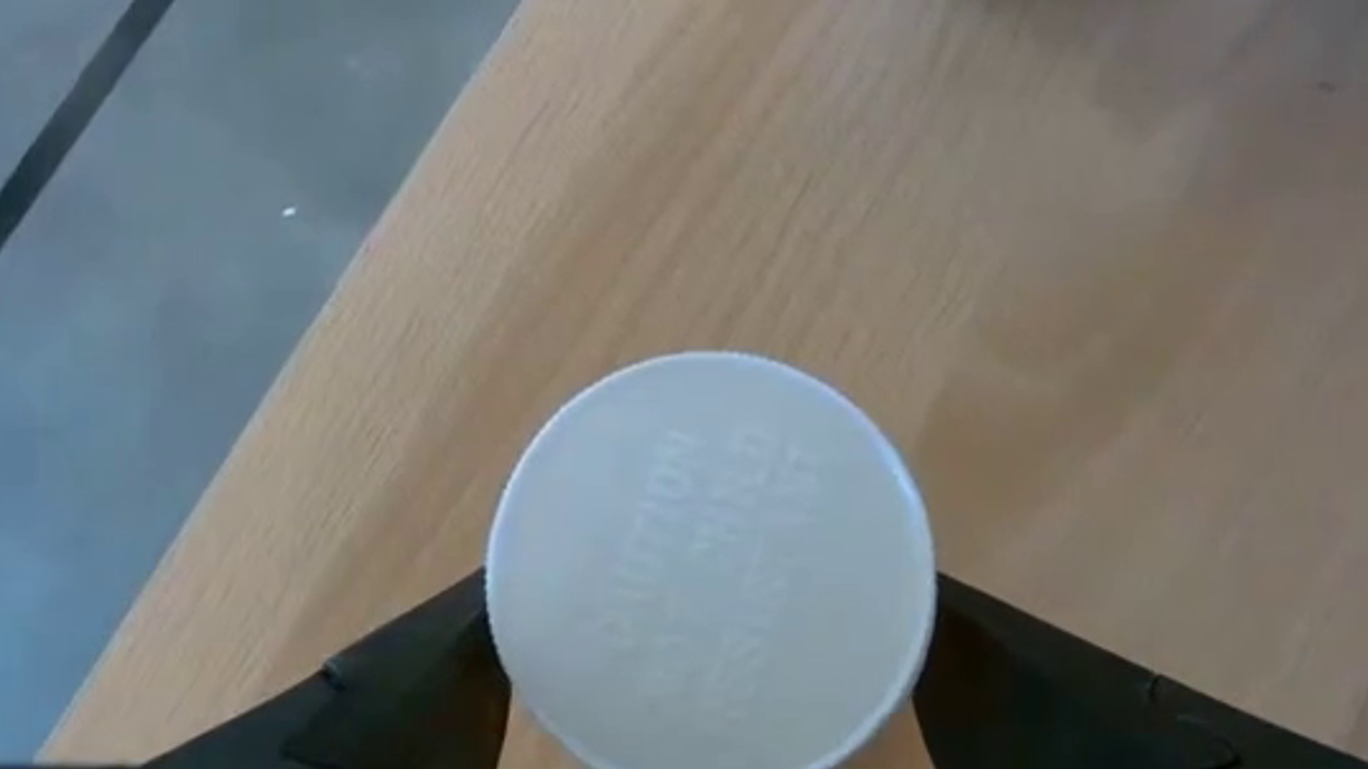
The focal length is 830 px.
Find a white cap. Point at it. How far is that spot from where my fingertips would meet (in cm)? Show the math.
Where the fingertips would meet: pixel (726, 609), depth: about 11.0 cm
White cap: pixel (709, 548), depth: about 8.0 cm
Forward = object depth - fingertip depth = 8.0 - 11.0 = -3.0 cm
Right of the fingertips: about -0.4 cm
Down from the fingertips: about -1.1 cm
Distance = sqrt(forward^2 + right^2 + down^2) = sqrt((-3.0)^2 + (-0.4)^2 + (-1.1)^2) = 3.2 cm
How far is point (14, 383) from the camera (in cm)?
130.3
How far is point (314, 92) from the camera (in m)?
1.346
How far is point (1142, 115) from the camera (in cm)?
14.4
